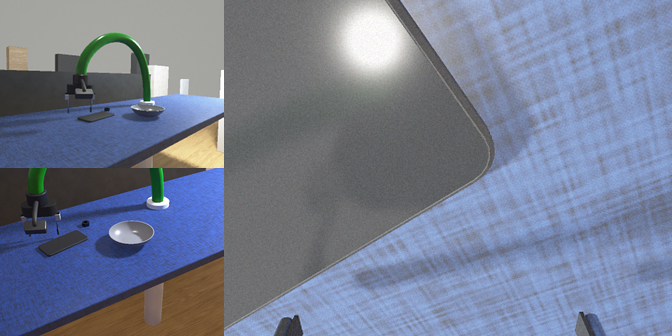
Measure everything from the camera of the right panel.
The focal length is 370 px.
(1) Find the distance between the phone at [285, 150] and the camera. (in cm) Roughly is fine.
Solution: It's 9 centimetres away.
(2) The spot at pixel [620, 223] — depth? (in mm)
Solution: It's about 122 millimetres away.
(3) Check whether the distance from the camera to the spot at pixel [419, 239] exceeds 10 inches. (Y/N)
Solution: N
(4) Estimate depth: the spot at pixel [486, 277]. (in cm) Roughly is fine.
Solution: It's 13 centimetres away.
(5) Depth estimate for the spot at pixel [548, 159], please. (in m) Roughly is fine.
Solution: About 0.11 metres from the camera.
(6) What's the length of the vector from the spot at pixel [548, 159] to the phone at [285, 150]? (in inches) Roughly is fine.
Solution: Just about 3 inches.
